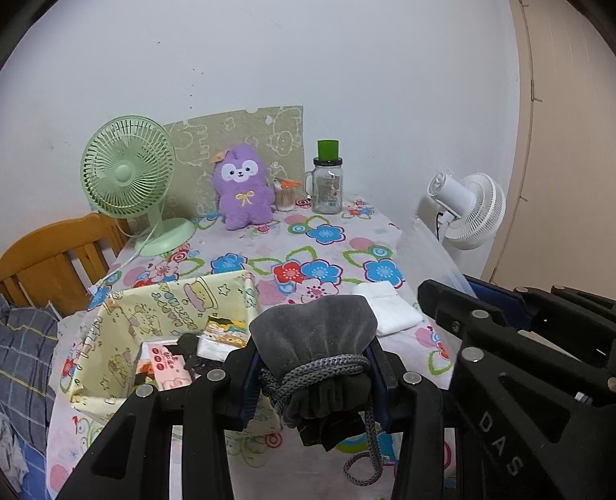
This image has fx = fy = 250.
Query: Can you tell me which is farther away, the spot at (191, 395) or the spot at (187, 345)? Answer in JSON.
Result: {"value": "spot at (187, 345)"}
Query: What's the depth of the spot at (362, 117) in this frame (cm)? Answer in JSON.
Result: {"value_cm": 67}
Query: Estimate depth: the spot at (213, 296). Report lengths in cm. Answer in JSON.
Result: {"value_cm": 27}
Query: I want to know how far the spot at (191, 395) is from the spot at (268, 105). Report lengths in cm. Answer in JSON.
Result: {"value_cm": 69}
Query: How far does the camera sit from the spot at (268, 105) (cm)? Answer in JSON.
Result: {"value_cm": 59}
